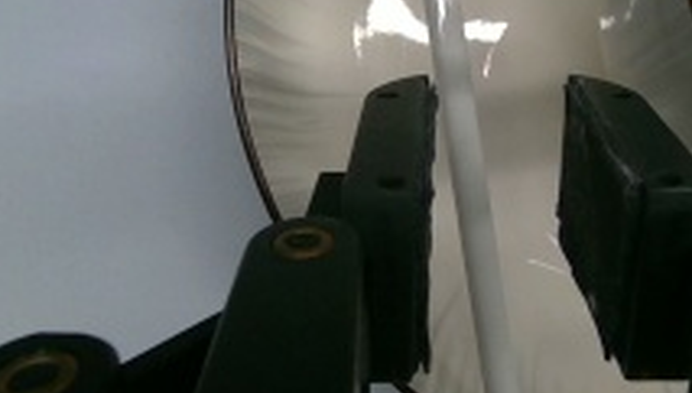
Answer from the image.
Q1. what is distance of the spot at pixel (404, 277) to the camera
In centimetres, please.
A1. 7.8 centimeters.

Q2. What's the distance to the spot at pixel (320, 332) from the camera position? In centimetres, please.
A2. 6.3 centimeters.

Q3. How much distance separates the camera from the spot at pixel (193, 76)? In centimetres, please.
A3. 15.6 centimeters.

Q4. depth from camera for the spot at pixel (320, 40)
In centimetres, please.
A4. 14.4 centimeters.

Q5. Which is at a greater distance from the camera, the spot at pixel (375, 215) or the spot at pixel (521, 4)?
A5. The spot at pixel (521, 4).

